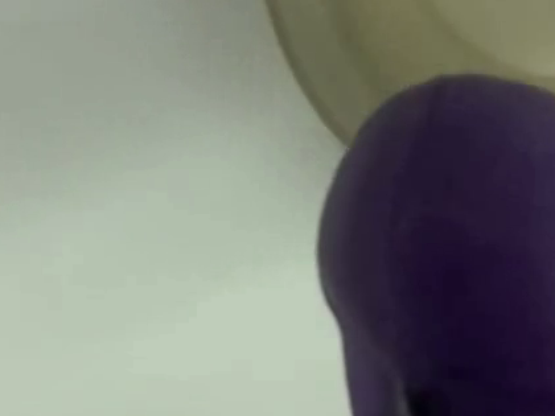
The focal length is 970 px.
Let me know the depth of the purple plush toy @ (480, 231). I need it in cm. 14.2 centimetres
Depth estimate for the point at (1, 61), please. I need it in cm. 27.0 centimetres
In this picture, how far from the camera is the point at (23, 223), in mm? 285 millimetres
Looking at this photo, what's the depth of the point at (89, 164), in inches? 11.0 inches
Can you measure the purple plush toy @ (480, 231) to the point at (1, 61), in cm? 17.0 centimetres
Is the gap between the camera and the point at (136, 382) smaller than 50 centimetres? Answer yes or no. yes
